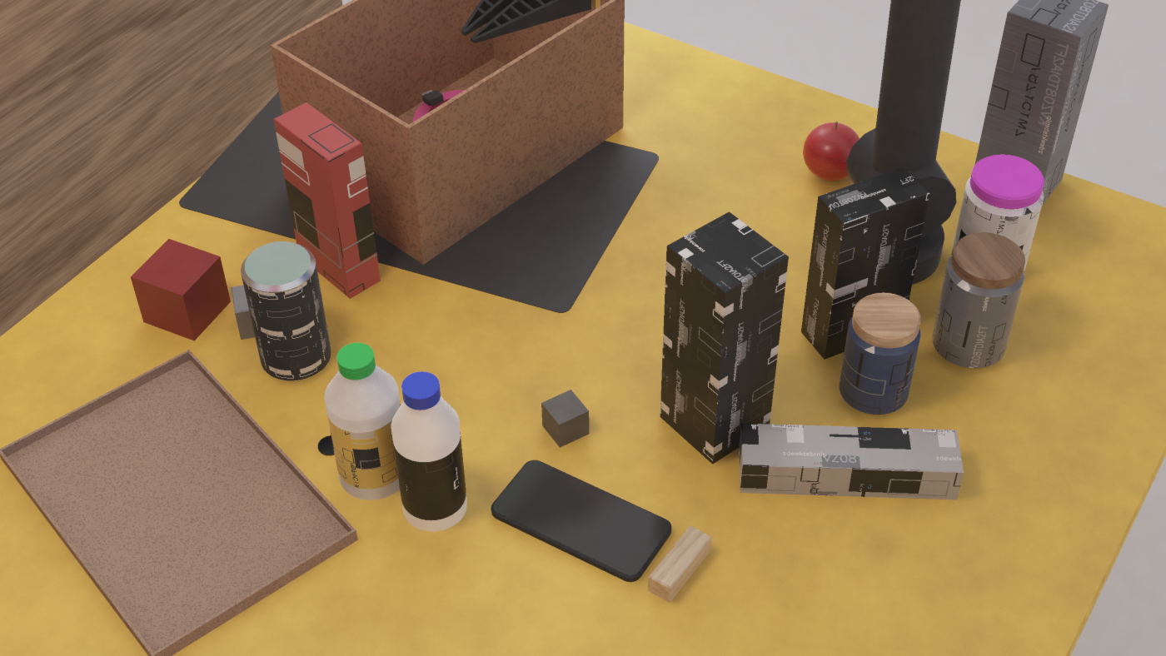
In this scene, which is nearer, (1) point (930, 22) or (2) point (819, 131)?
(1) point (930, 22)

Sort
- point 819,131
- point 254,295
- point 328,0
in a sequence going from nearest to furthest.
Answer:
1. point 254,295
2. point 819,131
3. point 328,0

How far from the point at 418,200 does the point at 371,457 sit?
30.2 cm

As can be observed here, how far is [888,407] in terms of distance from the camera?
1.40 m

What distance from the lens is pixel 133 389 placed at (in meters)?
1.44

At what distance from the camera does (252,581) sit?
1.28 m

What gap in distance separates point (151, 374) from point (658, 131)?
60.8 centimetres

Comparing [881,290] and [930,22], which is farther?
[881,290]

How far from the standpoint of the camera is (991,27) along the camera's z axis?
2996 millimetres

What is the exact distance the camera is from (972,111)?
9.213 ft

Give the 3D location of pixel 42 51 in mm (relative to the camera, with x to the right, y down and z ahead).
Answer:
(-590, -302, 1702)

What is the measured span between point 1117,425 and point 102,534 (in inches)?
35.21

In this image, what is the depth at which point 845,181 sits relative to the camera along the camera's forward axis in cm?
164.9

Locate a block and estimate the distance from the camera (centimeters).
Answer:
[565,418], 137.3 centimeters

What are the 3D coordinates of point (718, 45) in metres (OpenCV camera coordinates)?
(0.257, -0.536, 2.961)

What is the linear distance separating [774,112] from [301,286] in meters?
0.62

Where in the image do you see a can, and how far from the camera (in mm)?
[286,310], 1381 mm

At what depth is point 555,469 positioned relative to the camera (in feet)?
4.46

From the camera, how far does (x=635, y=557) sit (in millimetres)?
1292
